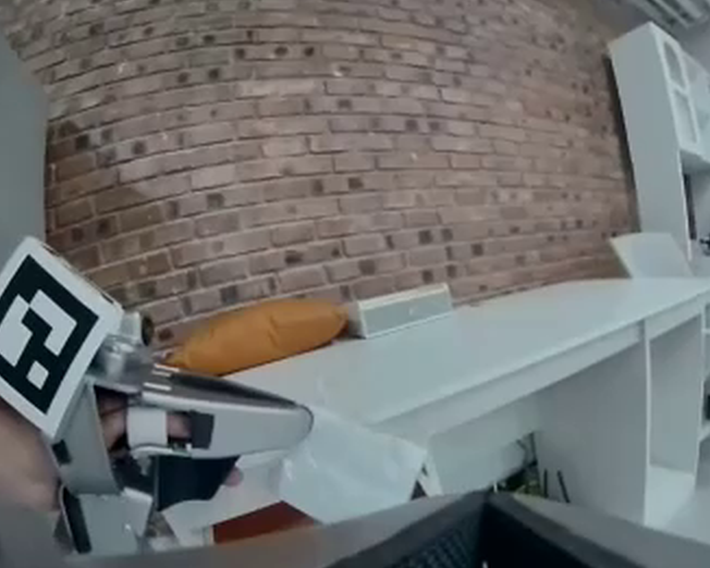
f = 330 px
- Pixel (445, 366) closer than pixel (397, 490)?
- No.
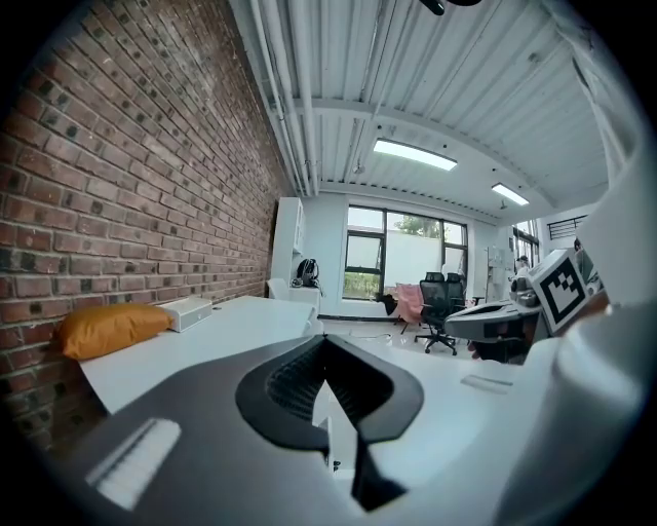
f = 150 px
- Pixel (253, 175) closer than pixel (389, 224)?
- Yes.
